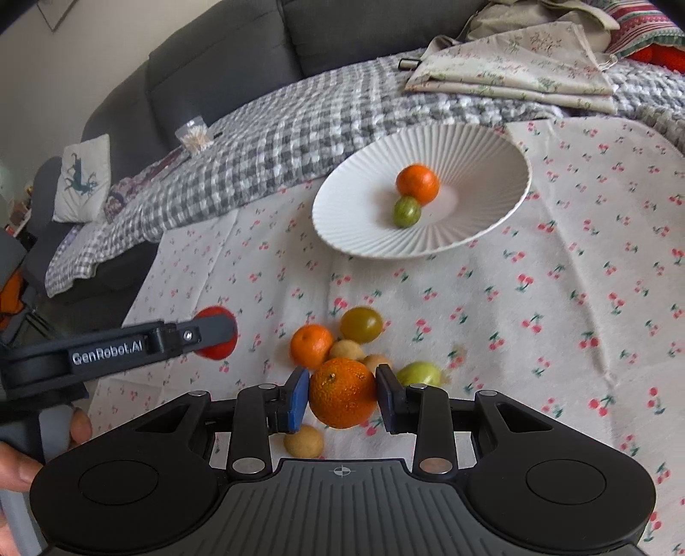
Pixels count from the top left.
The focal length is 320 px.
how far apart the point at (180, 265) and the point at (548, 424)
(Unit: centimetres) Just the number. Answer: 50.9
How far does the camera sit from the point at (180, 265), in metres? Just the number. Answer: 0.459
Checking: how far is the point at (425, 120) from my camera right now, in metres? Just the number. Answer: 0.358
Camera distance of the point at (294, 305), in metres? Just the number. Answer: 0.298
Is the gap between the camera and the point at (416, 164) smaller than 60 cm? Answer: Yes
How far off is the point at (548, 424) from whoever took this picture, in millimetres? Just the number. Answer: 64
